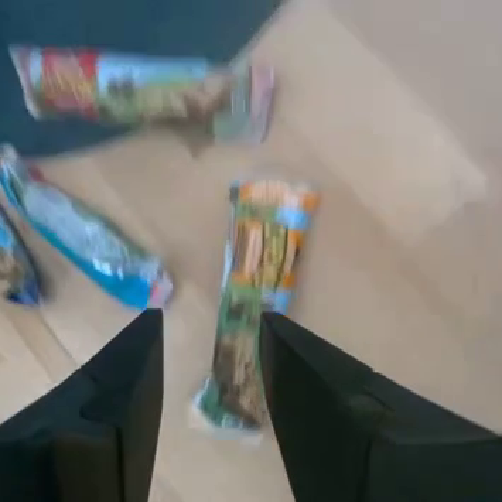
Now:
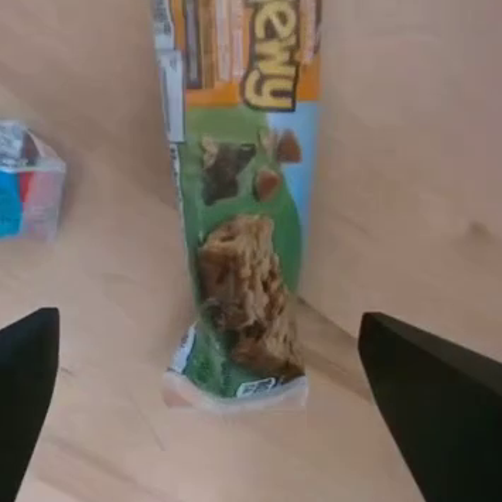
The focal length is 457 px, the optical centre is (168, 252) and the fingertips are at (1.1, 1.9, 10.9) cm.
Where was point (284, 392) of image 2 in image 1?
[247, 435]
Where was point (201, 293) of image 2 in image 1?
[215, 362]
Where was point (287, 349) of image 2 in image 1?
[252, 407]
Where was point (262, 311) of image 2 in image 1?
[241, 380]
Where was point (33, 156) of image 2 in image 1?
[160, 277]
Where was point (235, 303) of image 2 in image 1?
[229, 371]
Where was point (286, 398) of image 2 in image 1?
[246, 438]
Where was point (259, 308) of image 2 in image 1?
[240, 378]
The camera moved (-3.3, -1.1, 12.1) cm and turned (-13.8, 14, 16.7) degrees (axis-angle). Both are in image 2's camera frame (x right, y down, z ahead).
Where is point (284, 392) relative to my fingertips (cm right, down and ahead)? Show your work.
Same point in image 1: (247, 435)
Lens distortion: small
Corrected for the turn = (247, 435) rotated by (13.8, -14, -16.7) degrees = (164, 303)
Parallax in x = 164 - 284 = -120 px
Pixels from centre = 164 - 168 = -4 px
Depth = (focal length * move right - pixels from centre * move ahead) / parallax = (457 * (-3.3) - (-4) * 12.1) / (-120) = (-1508.1 - (-48.4)) / (-120) = -1459.7 / (-120) = 12.2 cm
Right of the camera = (x - centre x) * depth / focal length = (284 - 168) * 12.2 / 457 = 3.1 cm
Down from the camera = (y - centre y) * depth / focal length = (392 - 252) * 12.2 / 457 = 3.7 cm
Offset = (right, down, depth) - fingertips = (3.1, 3.7, 12.2) - (1.1, 1.9, 10.9) = (2.0, 1.8, 1.3) cm
Between the fingers? no
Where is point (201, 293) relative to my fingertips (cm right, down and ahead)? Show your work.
Same point in image 1: (215, 362)
Lens distortion: small
Corrected for the turn = (215, 362) rotated by (13.8, -14, -16.7) degrees = (117, 249)
Parallax in x = 117 - 201 = -84 px
Pixels from centre = 117 - 168 = -51 px
Depth = (focal length * move right - pixels from centre * move ahead) / parallax = (457 * (-3.3) - (-51) * 12.1) / (-84) = (-1508.1 - (-617.1)) / (-84) = -891 / (-84) = 10.6 cm
Right of the camera = (x - centre x) * depth / focal length = (201 - 168) * 10.6 / 457 = 0.8 cm
Down from the camera = (y - centre y) * depth / focal length = (293 - 252) * 10.6 / 457 = 1.0 cm
Offset = (right, down, depth) - fingertips = (0.8, 1.0, 10.6) - (1.1, 1.9, 10.9) = (-0.3, -0.9, -0.3) cm
Between the fingers? yes
